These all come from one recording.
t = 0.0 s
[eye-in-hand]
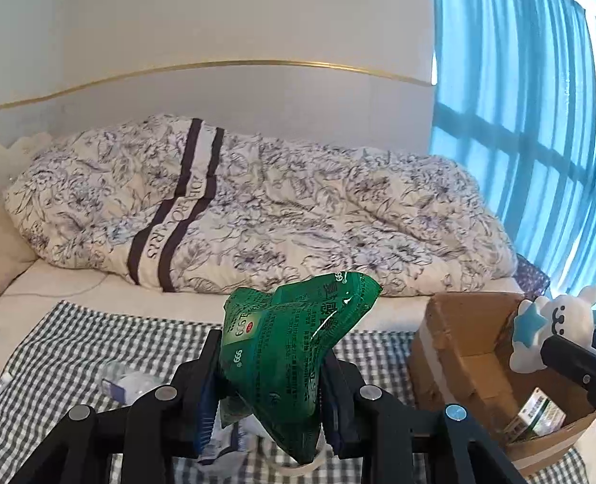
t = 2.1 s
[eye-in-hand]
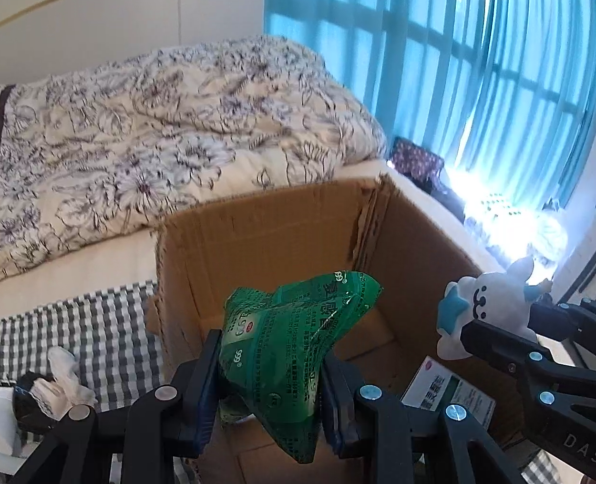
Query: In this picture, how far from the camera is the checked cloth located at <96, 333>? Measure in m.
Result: roughly 0.282m
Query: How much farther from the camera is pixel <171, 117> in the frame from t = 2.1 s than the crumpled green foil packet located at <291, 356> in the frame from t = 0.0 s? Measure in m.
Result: 0.453m
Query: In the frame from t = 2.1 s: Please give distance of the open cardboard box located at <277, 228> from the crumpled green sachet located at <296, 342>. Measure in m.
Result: roughly 0.198m
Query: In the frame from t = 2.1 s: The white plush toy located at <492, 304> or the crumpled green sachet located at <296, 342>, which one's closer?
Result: the crumpled green sachet
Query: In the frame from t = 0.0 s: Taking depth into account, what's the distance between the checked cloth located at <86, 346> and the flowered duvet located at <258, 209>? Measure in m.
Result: roughly 0.594m
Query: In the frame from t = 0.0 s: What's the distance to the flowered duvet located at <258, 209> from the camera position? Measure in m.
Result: roughly 0.856m
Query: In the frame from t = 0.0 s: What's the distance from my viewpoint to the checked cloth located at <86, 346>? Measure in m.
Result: roughly 0.413m
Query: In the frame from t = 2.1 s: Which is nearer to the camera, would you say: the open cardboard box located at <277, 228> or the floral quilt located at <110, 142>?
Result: the open cardboard box
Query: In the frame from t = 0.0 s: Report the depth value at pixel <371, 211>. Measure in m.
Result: roughly 0.823m
